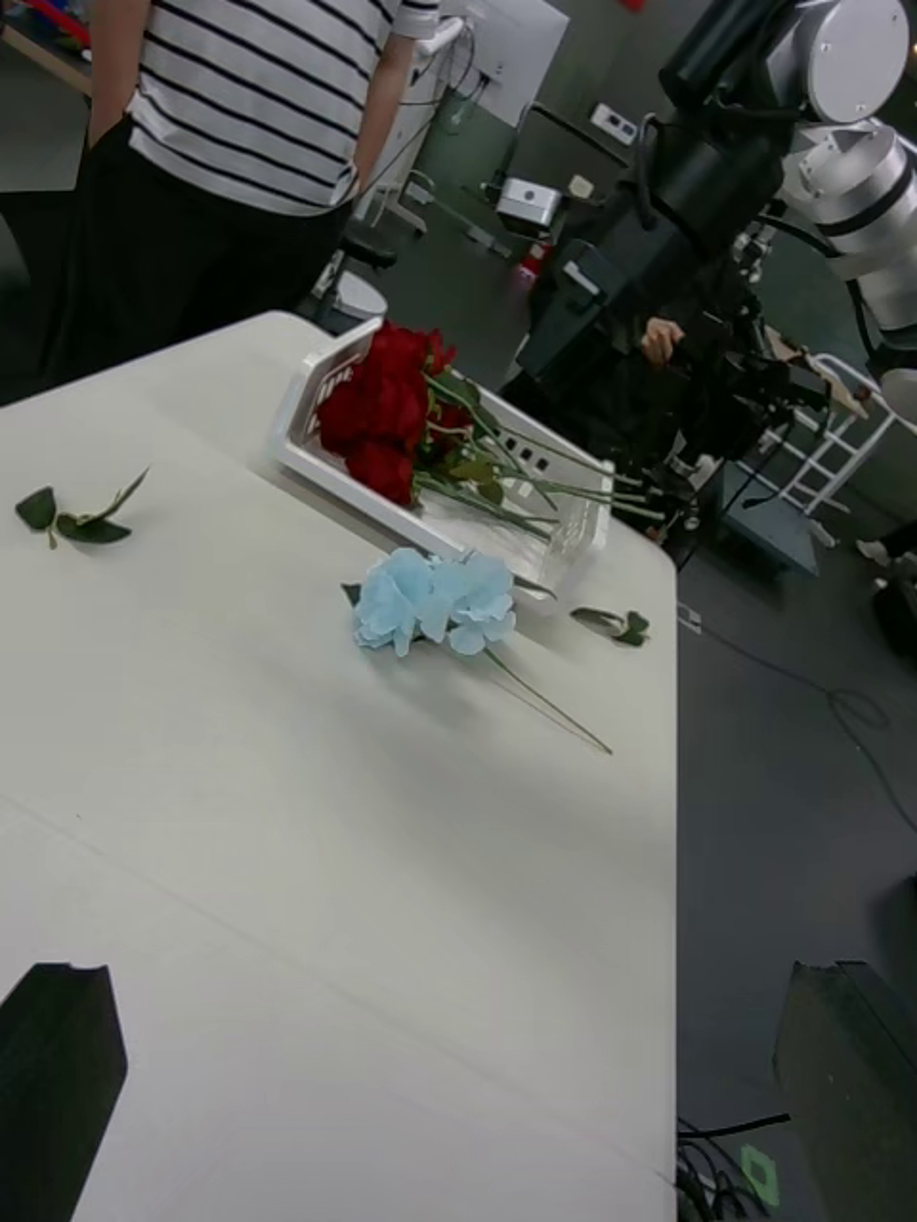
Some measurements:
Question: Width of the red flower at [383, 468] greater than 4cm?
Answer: Yes.

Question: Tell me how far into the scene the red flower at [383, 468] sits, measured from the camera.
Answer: 80.4cm.

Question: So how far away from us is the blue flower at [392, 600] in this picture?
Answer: 65.5cm.

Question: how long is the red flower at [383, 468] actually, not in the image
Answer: 7.7cm.

